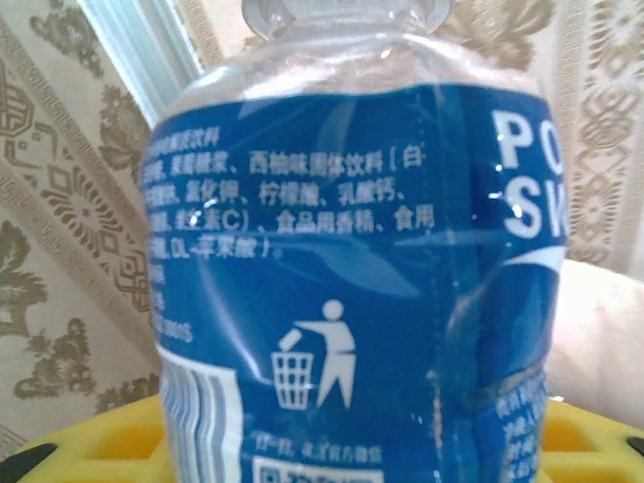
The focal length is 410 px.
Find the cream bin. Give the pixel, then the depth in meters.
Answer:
(612, 352), 0.259 meters

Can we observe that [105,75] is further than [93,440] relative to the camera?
Yes

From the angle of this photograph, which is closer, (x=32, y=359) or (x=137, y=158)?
(x=32, y=359)

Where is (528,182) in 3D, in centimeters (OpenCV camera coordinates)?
(3.0, -0.9, 5.9)

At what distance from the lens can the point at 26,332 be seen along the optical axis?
20.9 centimetres

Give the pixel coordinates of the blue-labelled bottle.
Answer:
(348, 310)

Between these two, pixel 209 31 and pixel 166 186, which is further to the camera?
pixel 209 31

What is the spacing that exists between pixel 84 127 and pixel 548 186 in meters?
0.27

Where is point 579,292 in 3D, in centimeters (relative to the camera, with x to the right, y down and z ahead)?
(16.5, 3.3, 25.8)

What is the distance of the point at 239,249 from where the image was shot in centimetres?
5.7

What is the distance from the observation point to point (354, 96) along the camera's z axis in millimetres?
61

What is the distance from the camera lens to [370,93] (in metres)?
0.06

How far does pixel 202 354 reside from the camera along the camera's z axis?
0.190 ft

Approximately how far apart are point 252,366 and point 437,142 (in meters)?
0.04

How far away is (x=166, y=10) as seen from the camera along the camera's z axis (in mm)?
274

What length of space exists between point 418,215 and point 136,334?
268 mm

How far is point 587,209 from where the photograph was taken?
31.2cm

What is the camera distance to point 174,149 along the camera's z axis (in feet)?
0.21

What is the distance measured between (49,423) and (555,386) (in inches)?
13.54
